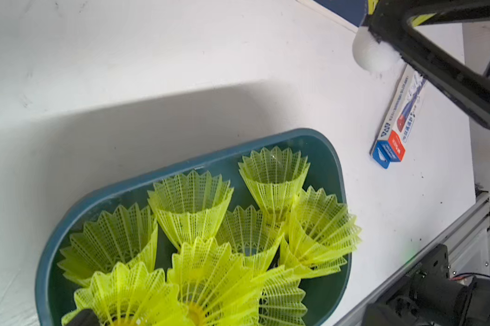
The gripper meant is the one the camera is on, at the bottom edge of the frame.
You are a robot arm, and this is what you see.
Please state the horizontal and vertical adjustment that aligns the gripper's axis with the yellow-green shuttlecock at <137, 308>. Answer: 0.063m to the left / 0.088m down
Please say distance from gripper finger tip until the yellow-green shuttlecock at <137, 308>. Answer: 0.130m
